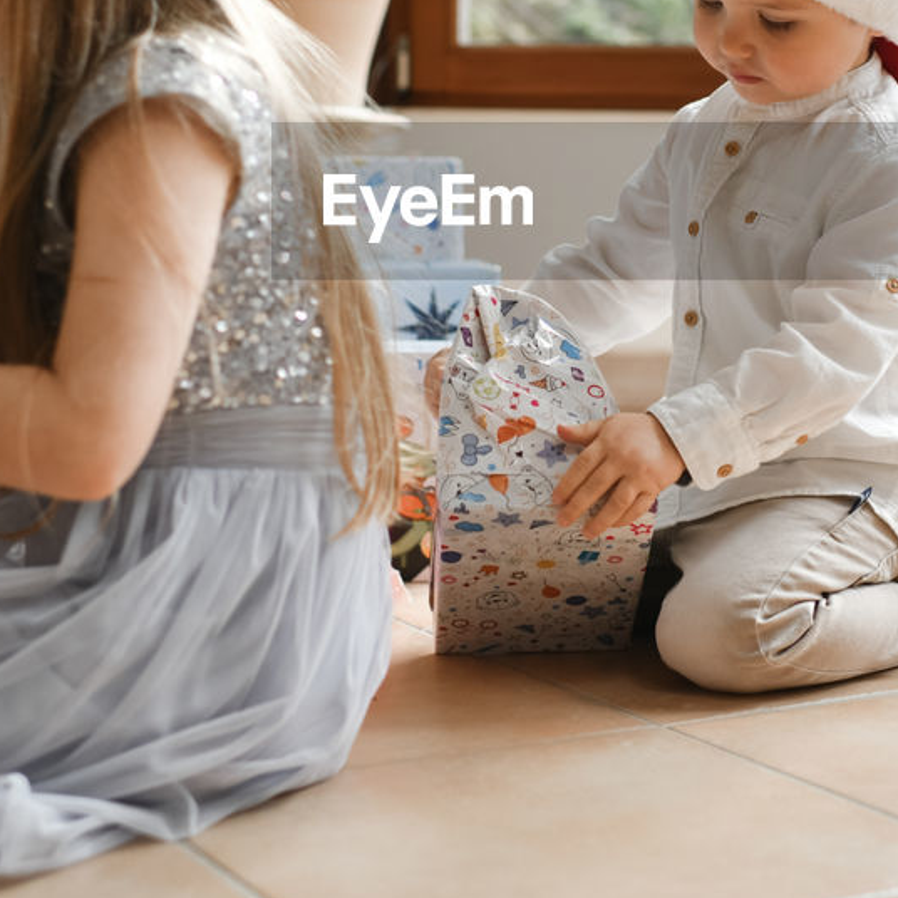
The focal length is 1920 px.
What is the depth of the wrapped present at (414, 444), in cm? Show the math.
Endpoints: (417, 340), (403, 581)
Real size ≈ 19.7 cm
Apparent size = √((417 - 403)² + (581 - 340)²) = 241 px
Depth = focal length × real size / apparent size = 1920 × 19.7 / 241 = 156.9 cm
